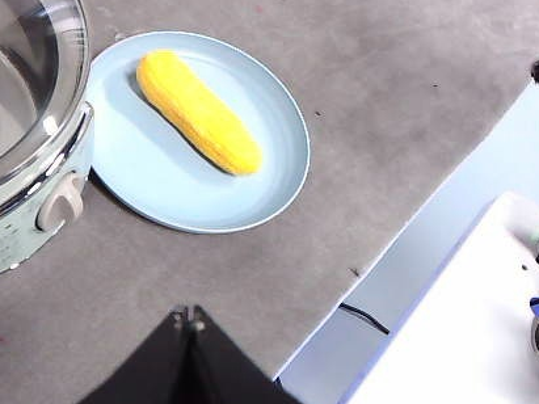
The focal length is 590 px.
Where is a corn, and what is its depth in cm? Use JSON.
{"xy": [192, 106], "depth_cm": 48.8}
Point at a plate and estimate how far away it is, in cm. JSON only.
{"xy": [147, 164], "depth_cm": 47.7}
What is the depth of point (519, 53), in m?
0.69
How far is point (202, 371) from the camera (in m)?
0.10
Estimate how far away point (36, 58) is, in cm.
40.7
